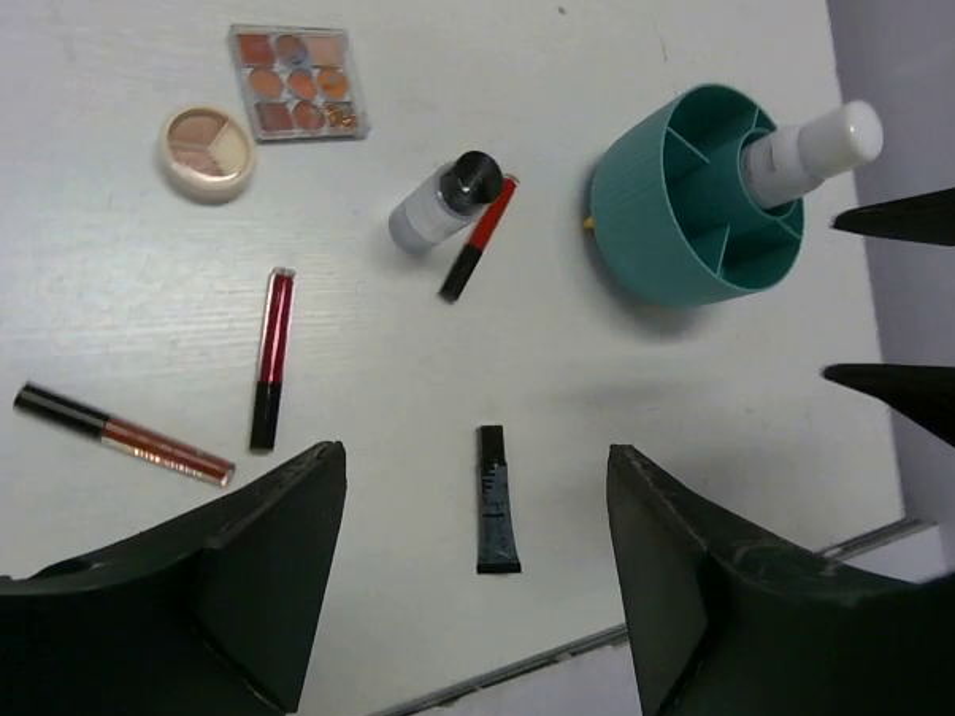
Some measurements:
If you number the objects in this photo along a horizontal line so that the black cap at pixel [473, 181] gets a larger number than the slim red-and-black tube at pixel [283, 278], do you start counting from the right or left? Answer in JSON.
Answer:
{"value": "left"}
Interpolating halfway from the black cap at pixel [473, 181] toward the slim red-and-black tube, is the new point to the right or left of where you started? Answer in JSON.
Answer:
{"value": "left"}
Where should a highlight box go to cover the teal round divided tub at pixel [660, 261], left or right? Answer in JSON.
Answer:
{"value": "right"}
